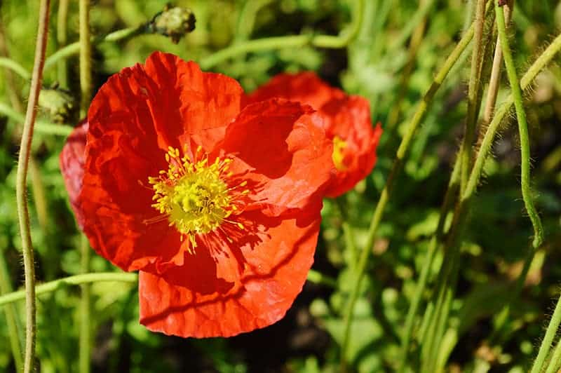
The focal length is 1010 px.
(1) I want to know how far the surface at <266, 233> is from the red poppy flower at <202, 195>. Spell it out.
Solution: Two centimetres.
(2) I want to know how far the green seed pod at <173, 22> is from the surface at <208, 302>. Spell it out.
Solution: Eight centimetres.
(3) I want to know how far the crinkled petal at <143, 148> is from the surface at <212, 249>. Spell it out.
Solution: Four centimetres.
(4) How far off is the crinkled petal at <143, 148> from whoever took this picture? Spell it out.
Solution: Twenty-nine centimetres.
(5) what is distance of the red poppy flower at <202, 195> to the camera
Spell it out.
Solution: Thirty centimetres.
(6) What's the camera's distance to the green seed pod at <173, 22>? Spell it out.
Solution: Twenty-eight centimetres.
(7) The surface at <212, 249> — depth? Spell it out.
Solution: Thirty centimetres.
